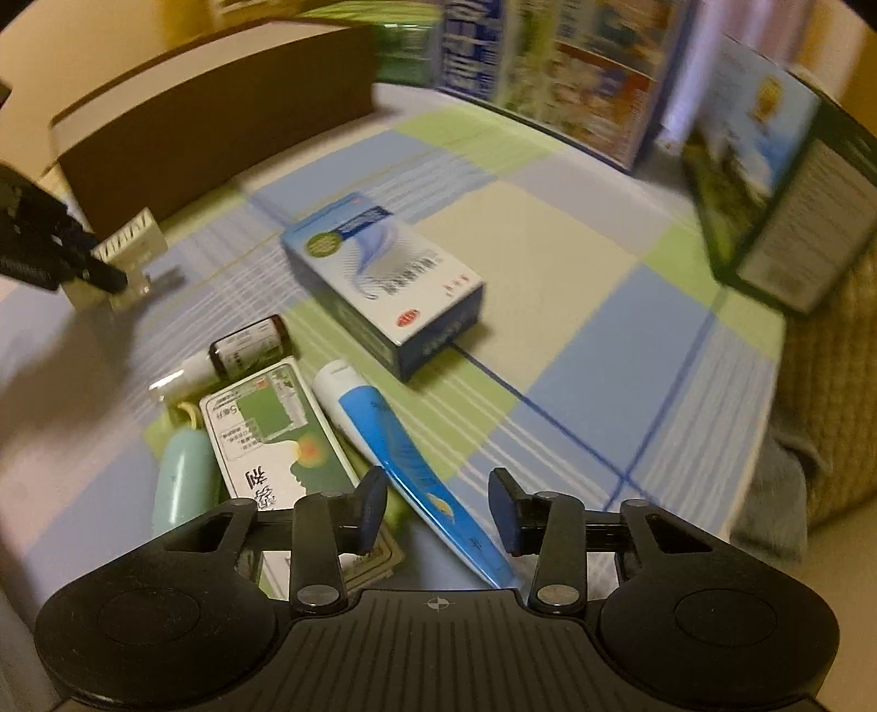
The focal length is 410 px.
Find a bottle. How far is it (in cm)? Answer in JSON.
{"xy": [260, 344], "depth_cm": 21.5}
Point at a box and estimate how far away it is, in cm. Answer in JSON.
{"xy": [403, 297], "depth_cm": 21.3}
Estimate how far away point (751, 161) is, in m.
0.233
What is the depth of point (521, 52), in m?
0.339
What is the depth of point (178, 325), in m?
0.242
